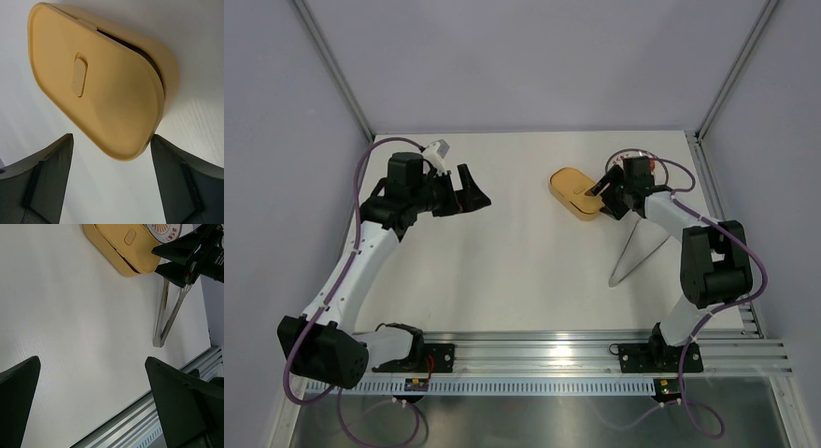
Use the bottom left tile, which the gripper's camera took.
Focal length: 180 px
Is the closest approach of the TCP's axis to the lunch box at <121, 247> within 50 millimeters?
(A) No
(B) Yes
A
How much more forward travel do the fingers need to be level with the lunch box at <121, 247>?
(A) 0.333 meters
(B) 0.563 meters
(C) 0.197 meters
A
